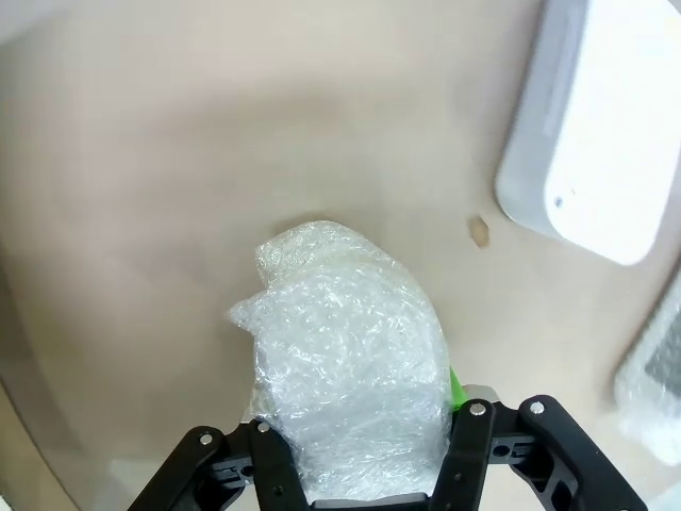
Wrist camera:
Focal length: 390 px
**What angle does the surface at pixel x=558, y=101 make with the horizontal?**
~90 deg

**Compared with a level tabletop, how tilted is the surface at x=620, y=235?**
~0 deg

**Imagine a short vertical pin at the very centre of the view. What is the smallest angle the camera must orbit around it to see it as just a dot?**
~15 deg

